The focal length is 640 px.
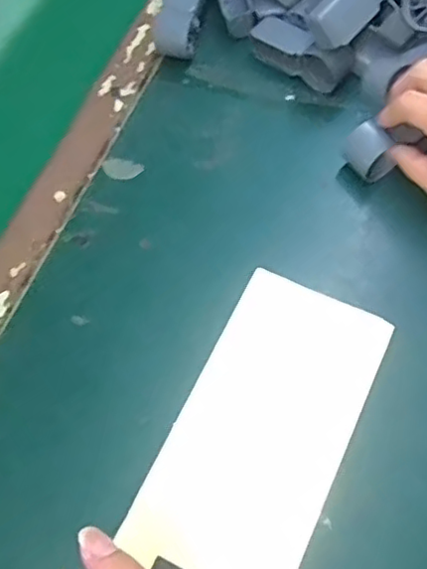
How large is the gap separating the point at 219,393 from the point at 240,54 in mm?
308

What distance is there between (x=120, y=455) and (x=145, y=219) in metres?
0.18

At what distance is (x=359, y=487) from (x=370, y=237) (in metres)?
0.18

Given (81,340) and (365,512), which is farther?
(81,340)

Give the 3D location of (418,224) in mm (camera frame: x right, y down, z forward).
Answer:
(159, -46, 487)

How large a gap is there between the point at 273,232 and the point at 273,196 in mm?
32

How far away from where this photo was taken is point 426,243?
18.81 inches

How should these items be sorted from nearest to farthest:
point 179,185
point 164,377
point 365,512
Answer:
point 365,512 < point 164,377 < point 179,185

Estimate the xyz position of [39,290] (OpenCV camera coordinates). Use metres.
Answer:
(-0.130, 0.004, 0.489)

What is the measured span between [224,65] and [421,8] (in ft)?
0.57

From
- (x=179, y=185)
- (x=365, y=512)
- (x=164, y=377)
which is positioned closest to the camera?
(x=365, y=512)

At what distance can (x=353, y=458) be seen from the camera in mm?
417

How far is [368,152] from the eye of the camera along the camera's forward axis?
479mm

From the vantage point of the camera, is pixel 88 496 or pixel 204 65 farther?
pixel 204 65

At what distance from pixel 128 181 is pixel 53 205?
0.06 meters

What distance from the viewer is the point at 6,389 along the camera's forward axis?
457 millimetres

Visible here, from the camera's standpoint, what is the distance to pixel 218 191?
0.52m

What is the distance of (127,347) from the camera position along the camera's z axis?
47.4 cm

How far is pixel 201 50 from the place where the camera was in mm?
571

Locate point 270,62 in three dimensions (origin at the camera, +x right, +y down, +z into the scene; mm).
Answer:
(51, -199, 560)

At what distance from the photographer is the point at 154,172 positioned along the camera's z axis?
52.7cm

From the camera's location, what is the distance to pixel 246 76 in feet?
1.84

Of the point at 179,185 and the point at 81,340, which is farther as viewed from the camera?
the point at 179,185
